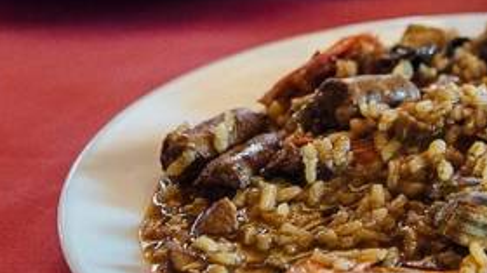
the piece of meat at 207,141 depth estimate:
0.612 m
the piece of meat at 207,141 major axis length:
0.036 m
